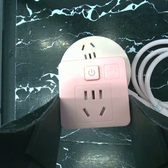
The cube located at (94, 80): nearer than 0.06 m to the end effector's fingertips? yes
